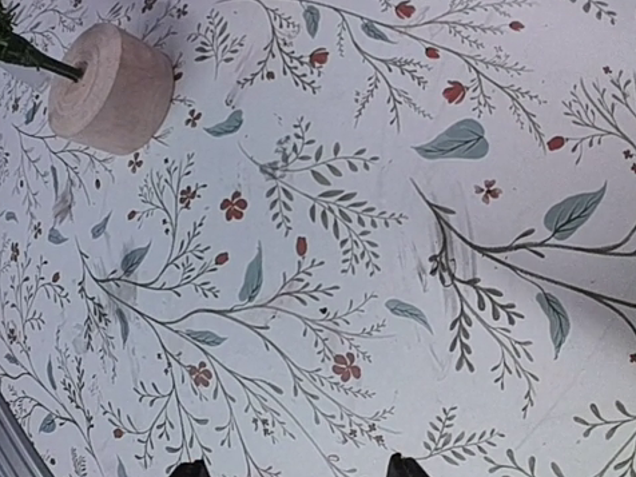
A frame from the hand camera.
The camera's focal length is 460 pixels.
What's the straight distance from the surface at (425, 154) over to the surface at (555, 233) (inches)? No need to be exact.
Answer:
3 inches
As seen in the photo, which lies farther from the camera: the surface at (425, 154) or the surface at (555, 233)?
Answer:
the surface at (425, 154)
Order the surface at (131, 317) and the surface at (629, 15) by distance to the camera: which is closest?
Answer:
the surface at (629, 15)
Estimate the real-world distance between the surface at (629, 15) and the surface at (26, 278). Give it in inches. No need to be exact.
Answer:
18 inches
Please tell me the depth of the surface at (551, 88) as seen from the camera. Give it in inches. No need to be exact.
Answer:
7 inches
